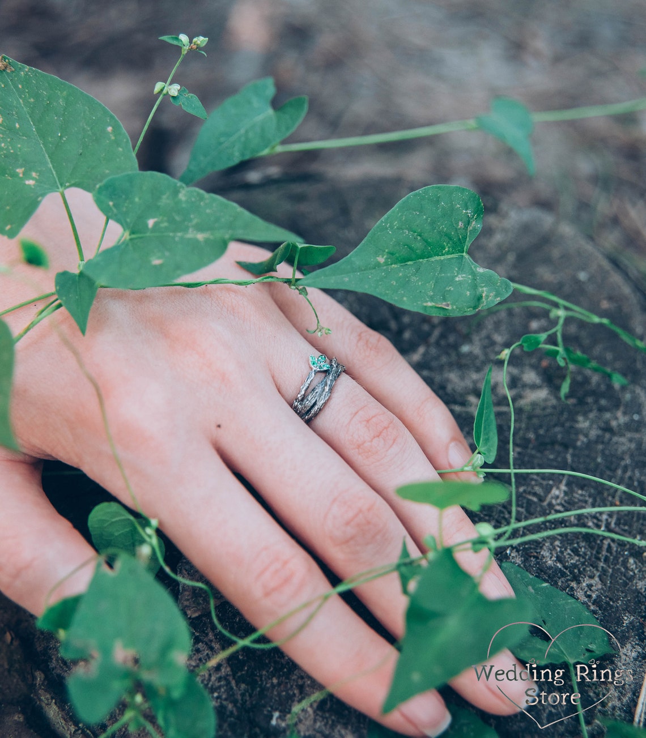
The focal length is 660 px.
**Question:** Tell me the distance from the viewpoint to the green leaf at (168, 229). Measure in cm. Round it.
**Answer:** about 16 cm

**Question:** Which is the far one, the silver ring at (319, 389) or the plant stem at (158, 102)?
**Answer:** the silver ring

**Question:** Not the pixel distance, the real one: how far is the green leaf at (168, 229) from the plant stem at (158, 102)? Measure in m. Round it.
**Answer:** about 0.03 m

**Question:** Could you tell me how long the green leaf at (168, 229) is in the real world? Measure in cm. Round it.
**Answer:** about 5 cm

